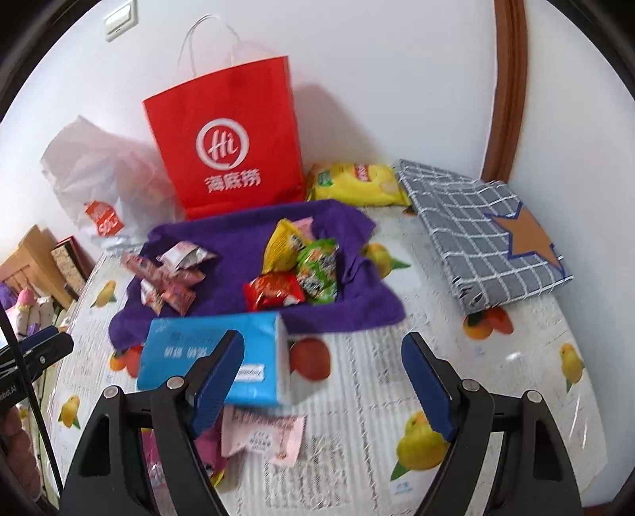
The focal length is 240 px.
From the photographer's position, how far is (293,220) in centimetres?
39.6

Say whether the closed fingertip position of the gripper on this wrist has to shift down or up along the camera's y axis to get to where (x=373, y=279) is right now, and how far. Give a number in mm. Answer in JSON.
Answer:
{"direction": "up", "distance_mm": 26}

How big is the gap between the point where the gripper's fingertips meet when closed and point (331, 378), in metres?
0.131

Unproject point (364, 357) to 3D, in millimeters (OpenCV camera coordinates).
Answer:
(44, 93, 249)

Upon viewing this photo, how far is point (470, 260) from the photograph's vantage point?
0.953 feet

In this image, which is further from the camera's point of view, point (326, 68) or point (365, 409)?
point (326, 68)

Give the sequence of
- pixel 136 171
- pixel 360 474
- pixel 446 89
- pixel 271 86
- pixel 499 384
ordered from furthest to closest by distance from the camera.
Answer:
1. pixel 446 89
2. pixel 136 171
3. pixel 271 86
4. pixel 499 384
5. pixel 360 474

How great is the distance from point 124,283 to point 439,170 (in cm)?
70.0

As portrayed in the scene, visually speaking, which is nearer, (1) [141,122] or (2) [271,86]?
(2) [271,86]

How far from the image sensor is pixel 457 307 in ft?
0.905

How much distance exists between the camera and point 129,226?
1.138ft

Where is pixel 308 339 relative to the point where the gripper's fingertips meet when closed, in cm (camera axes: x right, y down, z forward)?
(-1.7, 4.2, 13.9)

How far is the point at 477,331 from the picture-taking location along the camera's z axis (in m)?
0.249

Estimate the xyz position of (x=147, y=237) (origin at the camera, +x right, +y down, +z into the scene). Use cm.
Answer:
(-34.4, -6.4, 38.7)

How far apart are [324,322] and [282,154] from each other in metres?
0.246

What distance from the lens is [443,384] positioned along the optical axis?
0.230 ft

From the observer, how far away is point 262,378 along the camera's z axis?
7.23 inches

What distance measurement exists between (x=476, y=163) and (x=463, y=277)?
0.407m

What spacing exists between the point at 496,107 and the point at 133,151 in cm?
77.4

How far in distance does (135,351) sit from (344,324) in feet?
0.966

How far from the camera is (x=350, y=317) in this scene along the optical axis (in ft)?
0.859

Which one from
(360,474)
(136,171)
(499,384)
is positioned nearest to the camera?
(360,474)

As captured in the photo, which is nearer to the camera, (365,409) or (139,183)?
(365,409)

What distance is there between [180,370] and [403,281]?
0.281 meters

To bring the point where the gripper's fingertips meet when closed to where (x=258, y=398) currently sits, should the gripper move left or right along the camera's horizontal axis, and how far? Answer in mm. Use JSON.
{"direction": "left", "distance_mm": 54}

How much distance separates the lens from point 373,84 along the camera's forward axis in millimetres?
361

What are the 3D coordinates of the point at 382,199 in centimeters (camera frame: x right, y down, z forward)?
(10.7, -12.7, 41.6)
